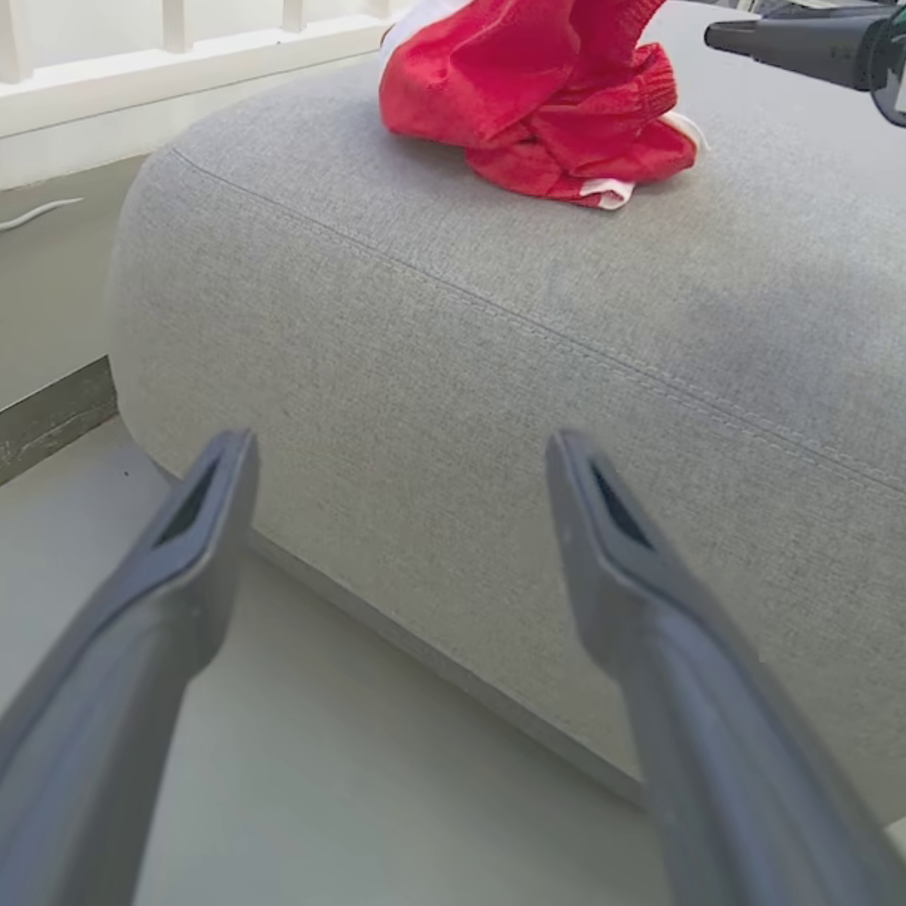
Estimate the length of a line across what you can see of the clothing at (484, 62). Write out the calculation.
True size ≈ 13.7 cm
Edges: (384, 70), (661, 50)
Apparent size = √((661 - 384)² + (70 - 50)²) = 278 px
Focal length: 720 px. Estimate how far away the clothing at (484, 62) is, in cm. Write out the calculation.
Distance = focal length · true size / apparent size = 720 · 13.7 / 278 = 35.5 cm
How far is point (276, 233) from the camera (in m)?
0.384
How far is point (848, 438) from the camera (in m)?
0.299
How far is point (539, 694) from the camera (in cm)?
40.7
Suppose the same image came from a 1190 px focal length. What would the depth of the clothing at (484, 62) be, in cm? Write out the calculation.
Distance = focal length · true size / apparent size = 1190 · 13.7 / 278 = 58.6 cm
